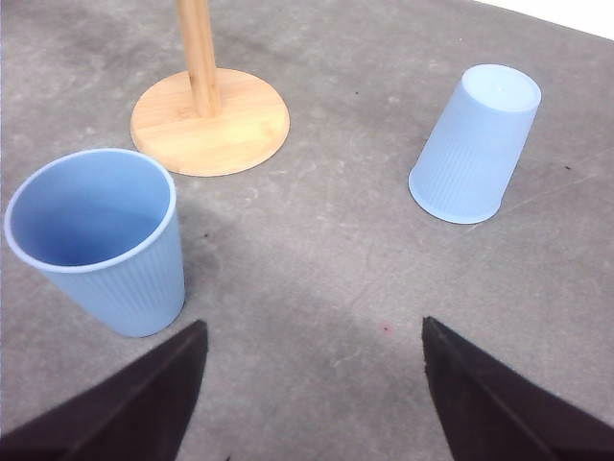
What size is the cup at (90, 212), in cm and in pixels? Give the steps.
True span ≈ 10.9 cm
Endpoints: (37, 170), (184, 286)
Span in the image = √((184 − 37)² + (286 − 170)²) = 187 px
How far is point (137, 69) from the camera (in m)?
0.48
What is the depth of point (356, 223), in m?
0.37
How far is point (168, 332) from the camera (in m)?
0.30
